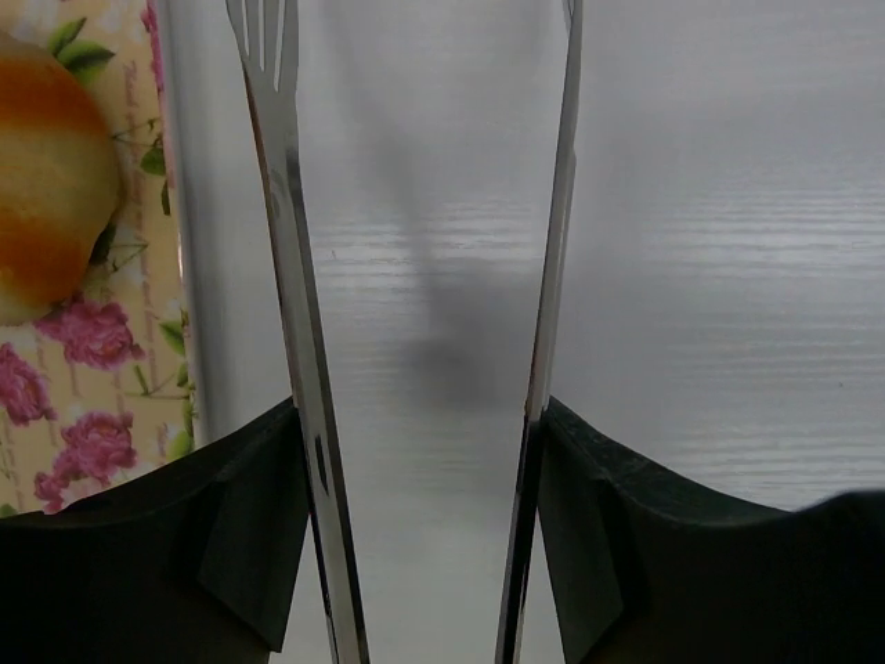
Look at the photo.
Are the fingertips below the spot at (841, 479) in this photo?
no
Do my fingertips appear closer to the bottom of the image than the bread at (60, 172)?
yes
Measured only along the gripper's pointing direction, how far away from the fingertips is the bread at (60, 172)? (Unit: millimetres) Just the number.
64
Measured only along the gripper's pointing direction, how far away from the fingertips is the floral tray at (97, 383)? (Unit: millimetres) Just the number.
43
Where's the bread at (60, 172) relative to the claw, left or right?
left
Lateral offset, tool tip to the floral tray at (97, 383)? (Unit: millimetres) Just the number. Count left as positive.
+136
